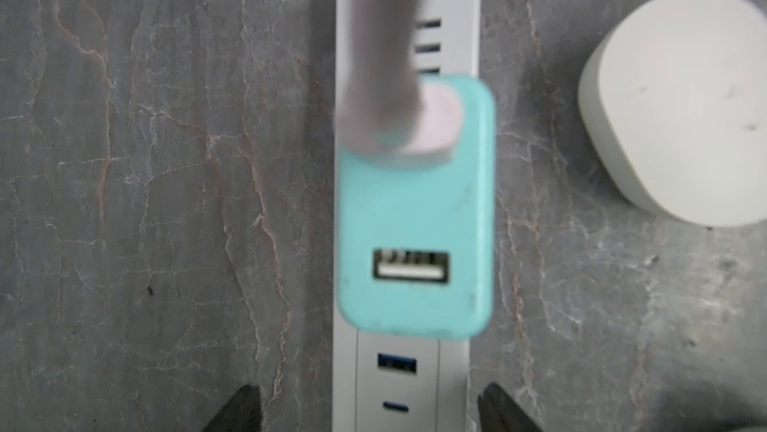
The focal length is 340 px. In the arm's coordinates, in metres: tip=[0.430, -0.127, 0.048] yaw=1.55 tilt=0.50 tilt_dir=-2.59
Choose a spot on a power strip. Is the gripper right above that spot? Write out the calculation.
Power strip: at (400, 379)
Where the gripper would land: (379, 366)
Gap right in the image ≈ 0.007 m
Gap up in the image ≈ -0.003 m
Image right, in the arm's axes = (cos(yaw), sin(yaw)) = (cos(1.55), sin(1.55)) = (0.021, 1.000)
Image up, in the arm's axes = (-sin(yaw), cos(yaw)) = (-1.000, 0.021)
Move = gap right * image right + gap up * image up = 0.007 * (0.021, 1.000) + (-0.003) * (-1.000, 0.021) = (0.003, 0.007) m
Goal = tip + move = (0.430, -0.127) + (0.003, 0.007) = (0.433, -0.120) m
Distance to move = sqrt(0.003^2 + 0.007^2) = 0.008 m
Lined up (within 0.02 m)? 0.008 < 0.02, so yes
